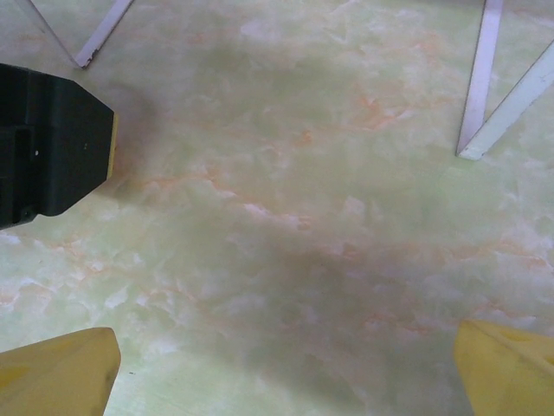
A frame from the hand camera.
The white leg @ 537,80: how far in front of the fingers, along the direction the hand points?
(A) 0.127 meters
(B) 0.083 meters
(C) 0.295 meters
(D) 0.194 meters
B
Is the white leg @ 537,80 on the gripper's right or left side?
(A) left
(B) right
B
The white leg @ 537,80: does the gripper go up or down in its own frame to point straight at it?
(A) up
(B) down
A
